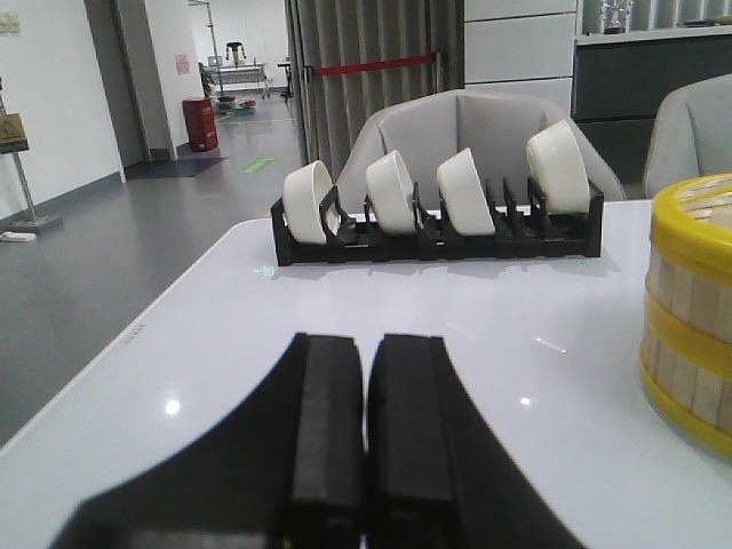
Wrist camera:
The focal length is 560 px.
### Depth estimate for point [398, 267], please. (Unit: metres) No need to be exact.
Roughly 0.70 m.

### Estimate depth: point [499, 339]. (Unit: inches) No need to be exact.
Roughly 20 in.

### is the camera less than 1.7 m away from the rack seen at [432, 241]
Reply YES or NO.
YES.

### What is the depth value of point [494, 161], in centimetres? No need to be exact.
Roughly 102 cm.

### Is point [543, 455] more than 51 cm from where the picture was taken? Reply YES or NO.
NO.

